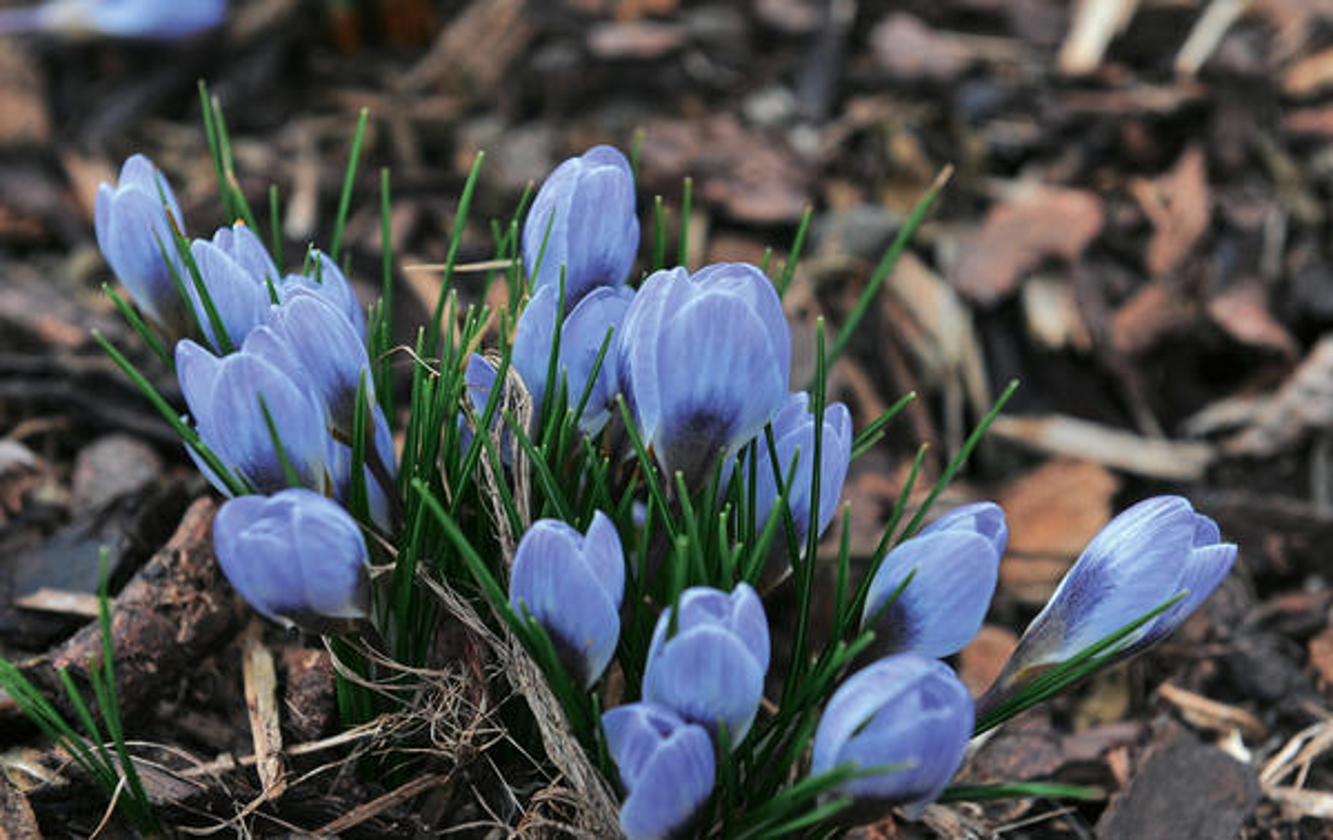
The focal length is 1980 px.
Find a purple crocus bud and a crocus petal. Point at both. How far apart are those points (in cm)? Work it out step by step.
Purple crocus bud: at (1123, 587), depth ~ 35.0 cm
Crocus petal: at (714, 383), depth ~ 34.1 cm
Gap in the image plane ~ 8.1 cm
Depth gap = 35.0 - 34.1 = 0.9 cm
Straight-line distance = sqrt(gap in the image plane**2 + depth gap**2) = sqrt(8.1**2 + 0.9**2) = 8.1 cm
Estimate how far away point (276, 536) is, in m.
0.32
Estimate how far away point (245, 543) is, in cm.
32.3
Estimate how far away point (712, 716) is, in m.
0.33
